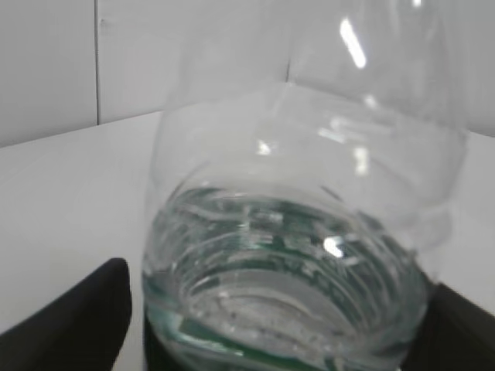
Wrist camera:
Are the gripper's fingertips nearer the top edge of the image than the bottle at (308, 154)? no
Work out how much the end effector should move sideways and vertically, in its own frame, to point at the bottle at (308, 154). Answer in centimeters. right 5.6 centimetres, then down 4.4 centimetres
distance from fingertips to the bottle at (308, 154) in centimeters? approximately 27.4 centimetres
